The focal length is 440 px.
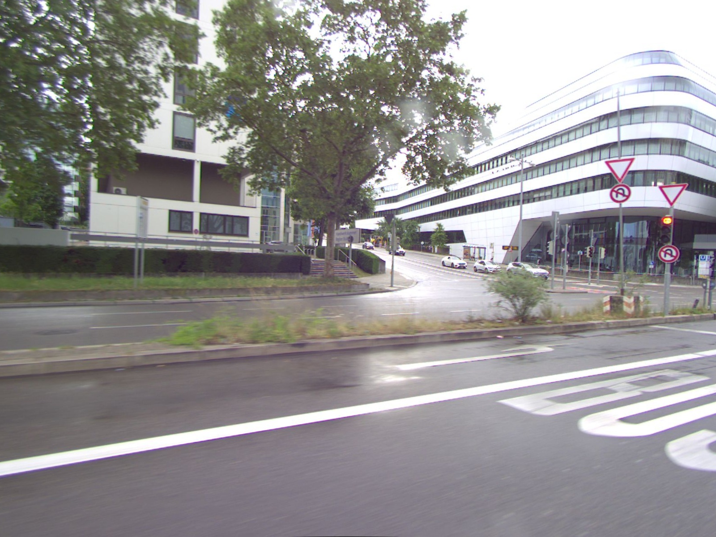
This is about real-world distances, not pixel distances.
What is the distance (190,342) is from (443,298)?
48.7 feet

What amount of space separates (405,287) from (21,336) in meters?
22.7

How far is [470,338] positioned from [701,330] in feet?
23.3

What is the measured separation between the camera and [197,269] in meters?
25.3

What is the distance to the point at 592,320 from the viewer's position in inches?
477

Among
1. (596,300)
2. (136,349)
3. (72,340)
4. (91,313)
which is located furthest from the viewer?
(596,300)

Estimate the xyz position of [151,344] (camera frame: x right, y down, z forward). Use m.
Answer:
(-3.31, 1.18, 7.01)

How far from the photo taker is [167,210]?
3360 cm

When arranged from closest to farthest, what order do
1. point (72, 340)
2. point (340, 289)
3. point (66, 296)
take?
point (72, 340), point (66, 296), point (340, 289)

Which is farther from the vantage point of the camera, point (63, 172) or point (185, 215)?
point (185, 215)

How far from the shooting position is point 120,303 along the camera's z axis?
15.9 m

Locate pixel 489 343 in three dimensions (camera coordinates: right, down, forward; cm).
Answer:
(271, 148, 915)

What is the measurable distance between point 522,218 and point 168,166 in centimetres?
5816

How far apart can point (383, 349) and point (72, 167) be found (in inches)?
634

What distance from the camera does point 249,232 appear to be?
121ft

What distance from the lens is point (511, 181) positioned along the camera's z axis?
7450 centimetres

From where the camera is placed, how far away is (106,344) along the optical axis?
6946 millimetres

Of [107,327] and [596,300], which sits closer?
[107,327]

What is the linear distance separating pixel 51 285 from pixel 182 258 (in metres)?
9.13

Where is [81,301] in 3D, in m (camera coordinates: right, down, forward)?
(-9.81, 1.13, 15.41)

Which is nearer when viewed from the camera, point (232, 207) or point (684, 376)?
point (684, 376)

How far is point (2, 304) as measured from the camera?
1428 centimetres

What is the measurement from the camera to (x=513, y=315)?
11.3 metres
